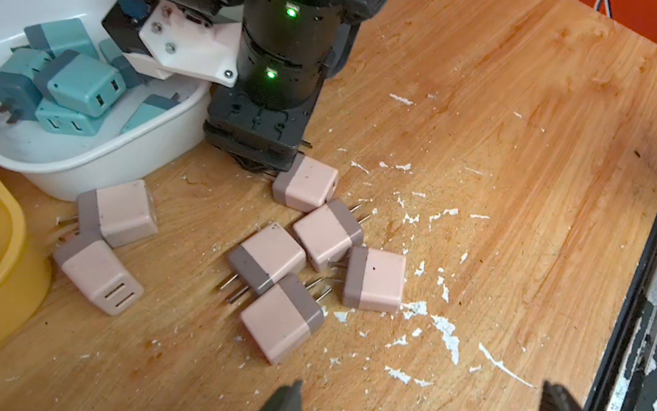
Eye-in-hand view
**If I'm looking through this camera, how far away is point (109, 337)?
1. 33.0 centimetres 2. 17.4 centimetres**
1

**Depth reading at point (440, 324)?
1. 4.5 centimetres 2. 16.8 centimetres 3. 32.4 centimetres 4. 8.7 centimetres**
3

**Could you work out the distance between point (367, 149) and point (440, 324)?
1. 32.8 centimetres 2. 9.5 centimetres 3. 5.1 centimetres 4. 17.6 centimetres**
4

